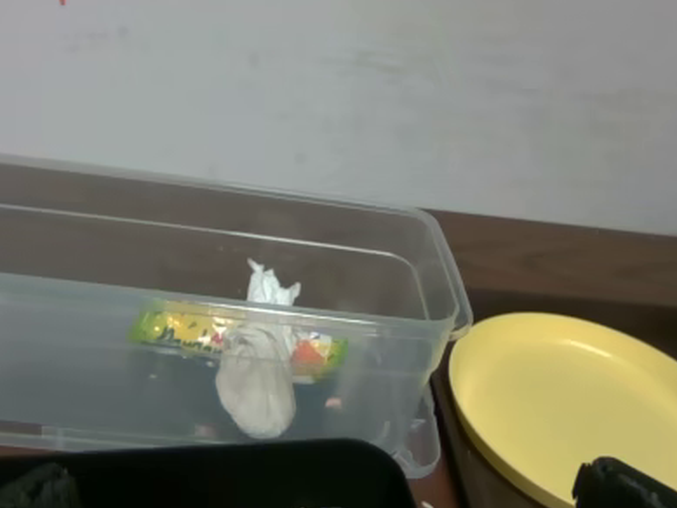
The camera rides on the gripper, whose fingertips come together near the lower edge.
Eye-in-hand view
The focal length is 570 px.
How far do the fingertips need to slide left or right to match up with the plate near (573,395)?
Answer:
It's 16.7 cm right.
Going 9.9 cm along the direction the fingers point: short of the plate near (573,395) still?
Answer:
Yes
